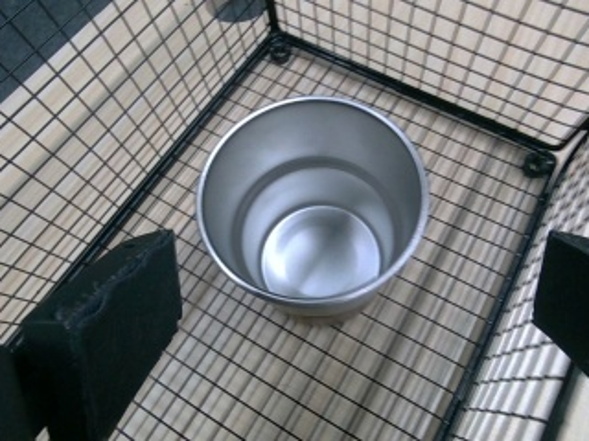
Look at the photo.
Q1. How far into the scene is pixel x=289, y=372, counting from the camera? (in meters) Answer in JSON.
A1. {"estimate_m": 0.200}

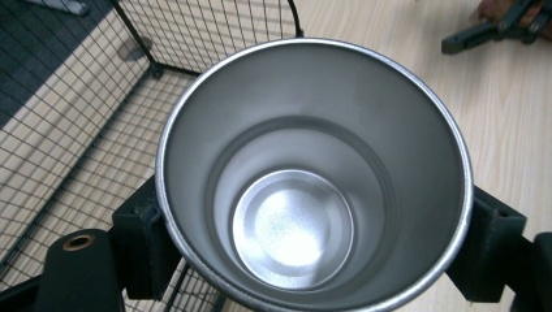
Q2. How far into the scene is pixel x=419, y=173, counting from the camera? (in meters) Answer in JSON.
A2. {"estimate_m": 0.078}

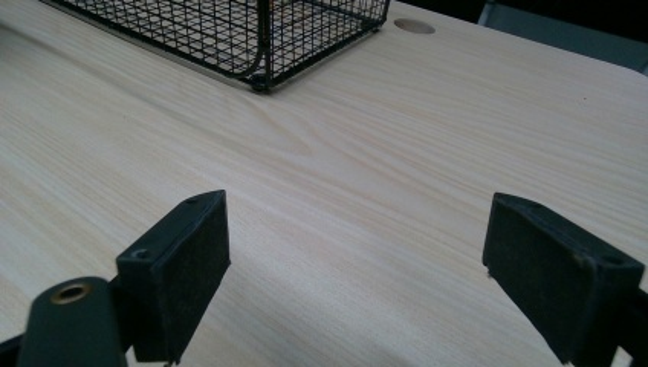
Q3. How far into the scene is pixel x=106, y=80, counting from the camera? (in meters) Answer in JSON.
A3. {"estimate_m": 0.227}

